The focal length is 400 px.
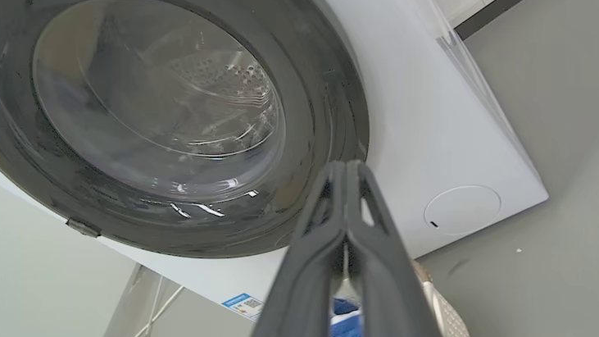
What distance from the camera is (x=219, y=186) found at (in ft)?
2.041

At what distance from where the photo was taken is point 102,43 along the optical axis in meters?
0.489

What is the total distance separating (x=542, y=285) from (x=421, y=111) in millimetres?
306

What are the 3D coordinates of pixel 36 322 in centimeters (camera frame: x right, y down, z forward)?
(-75.2, 44.1, 122.9)

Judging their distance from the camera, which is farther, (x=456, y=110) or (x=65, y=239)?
(x=65, y=239)

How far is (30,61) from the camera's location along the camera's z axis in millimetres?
479

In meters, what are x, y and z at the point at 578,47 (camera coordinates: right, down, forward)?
(0.539, -0.233, 0.720)

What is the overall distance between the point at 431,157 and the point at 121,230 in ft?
1.507

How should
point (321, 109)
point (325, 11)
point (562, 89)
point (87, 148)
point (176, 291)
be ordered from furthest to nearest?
point (176, 291), point (562, 89), point (87, 148), point (321, 109), point (325, 11)

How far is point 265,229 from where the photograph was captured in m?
0.594

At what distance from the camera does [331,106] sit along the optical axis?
1.424ft

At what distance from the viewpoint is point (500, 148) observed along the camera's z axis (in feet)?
1.654

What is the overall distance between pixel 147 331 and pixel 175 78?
1.056 meters

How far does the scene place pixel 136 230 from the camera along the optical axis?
2.048ft

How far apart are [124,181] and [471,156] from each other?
0.490m

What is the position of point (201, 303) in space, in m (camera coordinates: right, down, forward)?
(-0.275, 0.382, 1.191)

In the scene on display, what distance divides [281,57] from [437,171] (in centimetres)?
27.0

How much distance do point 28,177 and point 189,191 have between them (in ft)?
0.674

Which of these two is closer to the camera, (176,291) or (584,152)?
(584,152)

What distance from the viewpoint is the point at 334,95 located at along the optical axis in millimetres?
423

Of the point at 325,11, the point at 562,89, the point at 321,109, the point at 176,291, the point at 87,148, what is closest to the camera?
the point at 325,11

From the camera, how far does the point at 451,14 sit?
3.163 feet

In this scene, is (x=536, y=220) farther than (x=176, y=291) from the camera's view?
No
